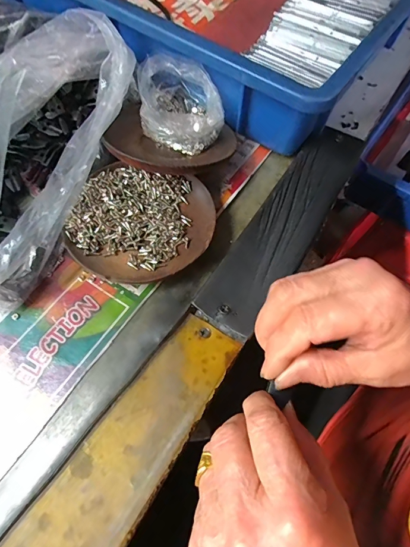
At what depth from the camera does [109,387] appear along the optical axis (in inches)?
8.83

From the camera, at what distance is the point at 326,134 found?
33.1 cm

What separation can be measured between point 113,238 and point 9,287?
79mm

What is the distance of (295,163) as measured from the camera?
310mm

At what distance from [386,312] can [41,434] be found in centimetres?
20.8

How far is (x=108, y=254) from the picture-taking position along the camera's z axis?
0.853 feet

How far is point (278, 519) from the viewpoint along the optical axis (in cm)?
13.4

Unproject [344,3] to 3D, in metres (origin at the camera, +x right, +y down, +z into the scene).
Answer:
(0.144, -0.279, 0.359)

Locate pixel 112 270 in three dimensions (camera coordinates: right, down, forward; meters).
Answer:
(-0.068, -0.002, 0.252)

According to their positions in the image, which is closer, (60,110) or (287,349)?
(287,349)

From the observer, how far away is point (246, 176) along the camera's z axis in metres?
0.314

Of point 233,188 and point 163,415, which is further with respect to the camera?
point 233,188

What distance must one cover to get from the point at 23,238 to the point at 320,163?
0.254 meters

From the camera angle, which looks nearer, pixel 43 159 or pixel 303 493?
pixel 303 493

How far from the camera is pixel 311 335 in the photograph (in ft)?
0.573

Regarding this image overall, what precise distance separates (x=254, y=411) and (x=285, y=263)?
127 millimetres

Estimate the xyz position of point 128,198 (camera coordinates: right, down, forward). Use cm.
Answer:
(-6.1, -6.0, 27.8)

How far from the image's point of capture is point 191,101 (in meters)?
0.333

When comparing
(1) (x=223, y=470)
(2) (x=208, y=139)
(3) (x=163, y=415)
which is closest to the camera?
(1) (x=223, y=470)

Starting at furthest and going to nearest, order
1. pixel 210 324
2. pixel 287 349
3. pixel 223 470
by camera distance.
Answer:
1. pixel 210 324
2. pixel 287 349
3. pixel 223 470

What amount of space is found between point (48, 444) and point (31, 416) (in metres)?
0.021

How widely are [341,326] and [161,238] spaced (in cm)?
15.0

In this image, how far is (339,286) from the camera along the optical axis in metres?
0.186
